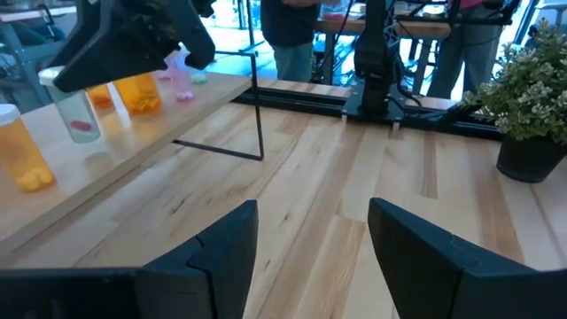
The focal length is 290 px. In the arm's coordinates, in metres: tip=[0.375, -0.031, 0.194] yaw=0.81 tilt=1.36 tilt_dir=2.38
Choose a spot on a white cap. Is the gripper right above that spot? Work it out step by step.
White cap: pixel (9, 109)
Where the gripper would land: below the picture
Offset right in the picture ≈ -0.196 m
Offset up in the picture ≈ 0.097 m
Picture right, in the arm's axes = (cos(yaw), sin(yaw)) = (cos(0.81), sin(0.81)) = (0.689, 0.724)
Picture up, in the arm's axes = (-sin(yaw), cos(yaw)) = (-0.724, 0.689)
Move = offset right * picture right + offset up * picture up = -0.196 * (0.689, 0.724) + 0.097 * (-0.724, 0.689) = (-0.205, -0.075) m
New position = tip + move = (0.375, -0.031) + (-0.205, -0.075) = (0.170, -0.106) m
Distance to move = sqrt((-0.205)^2 + (-0.075)^2) = 0.218 m
Lined up (within 0.02 m)? 0.218 >= 0.02, so no
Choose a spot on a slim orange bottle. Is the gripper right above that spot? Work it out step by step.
Slim orange bottle: pixel (136, 89)
Where the gripper would land: below the picture
Offset right in the picture ≈ -0.167 m
Offset up in the picture ≈ 0.212 m
Picture right, in the arm's axes = (cos(yaw), sin(yaw)) = (cos(0.81), sin(0.81)) = (0.689, 0.724)
Picture up, in the arm's axes = (-sin(yaw), cos(yaw)) = (-0.724, 0.689)
Move = offset right * picture right + offset up * picture up = -0.167 * (0.689, 0.724) + 0.212 * (-0.724, 0.689) = (-0.269, 0.025) m
New position = tip + move = (0.375, -0.031) + (-0.269, 0.025) = (0.106, -0.006) m
Distance to move = sqrt((-0.269)^2 + 0.025^2) = 0.270 m
Lined up (within 0.02 m)? 0.270 >= 0.02, so no
